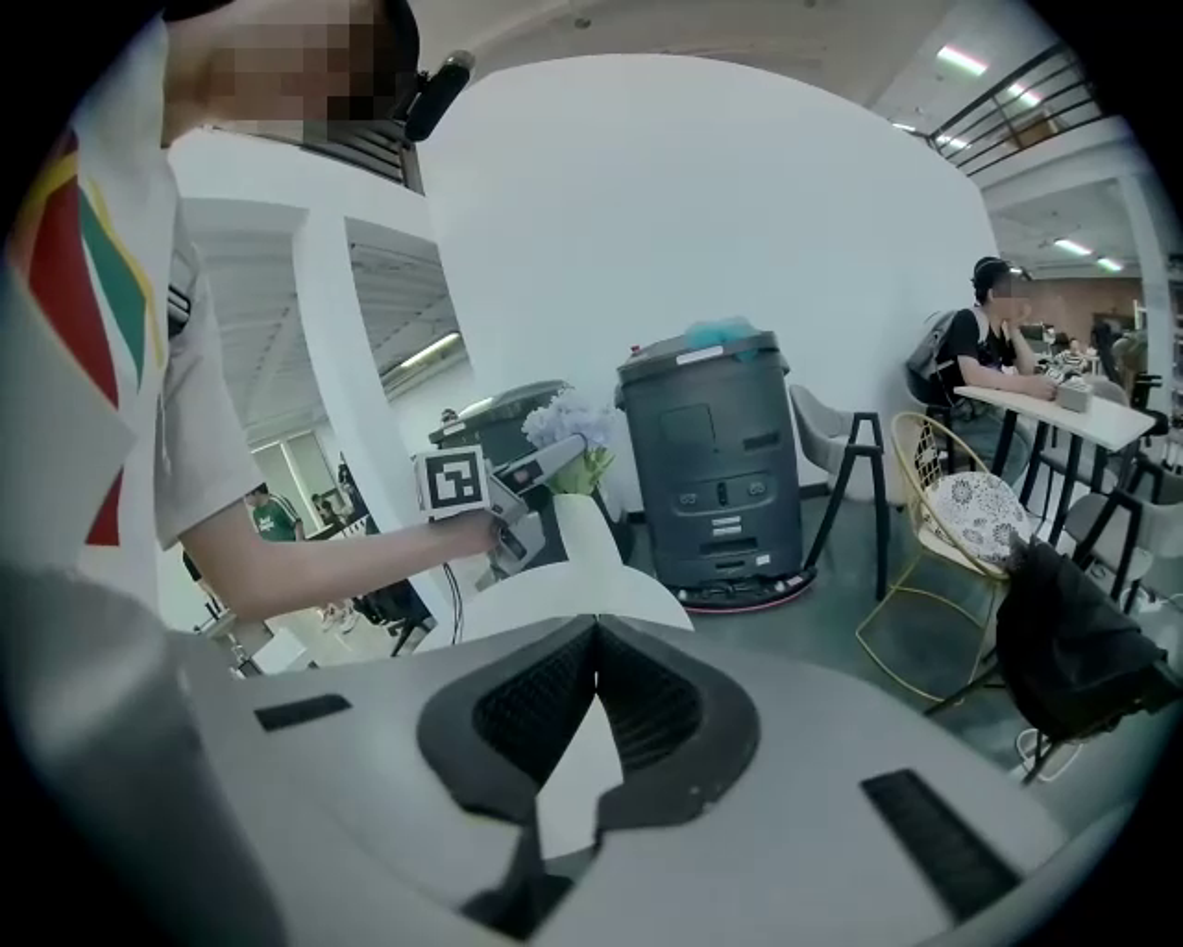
Query: Grasp planning: width of the grey machine?
Result: About 55.3 cm.
Query: please estimate depth for the grey machine
Result: About 85.5 cm.
